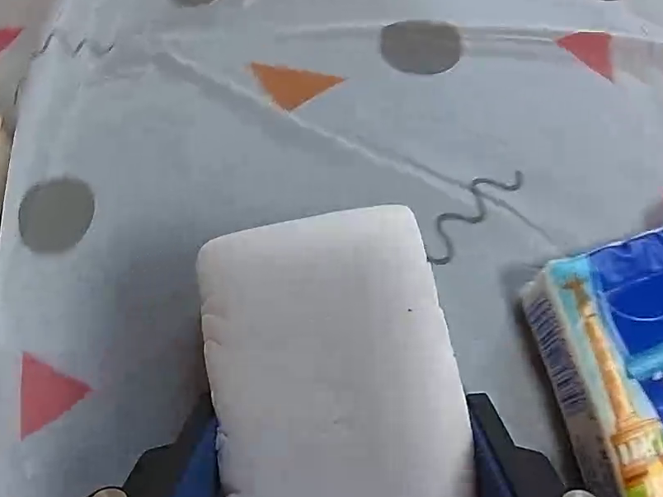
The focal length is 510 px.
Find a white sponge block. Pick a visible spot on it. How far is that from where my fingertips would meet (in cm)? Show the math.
Where the fingertips would meet: pixel (346, 407), depth ≈ 12.9 cm
White sponge block: pixel (337, 392), depth ≈ 10.5 cm
Forward = object depth − fingertip depth = 10.5 − 12.9 = -2.4 cm
Right of the fingertips ≈ -0.2 cm
Down from the fingertips ≈ -1.0 cm
Distance = √(forward² + right² + down²) = √((-2.4)² + (-0.2)² + (-1.0)²) = 2.6 cm
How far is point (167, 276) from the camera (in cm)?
14.9
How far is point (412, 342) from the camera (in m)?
0.109
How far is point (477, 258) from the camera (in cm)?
14.5
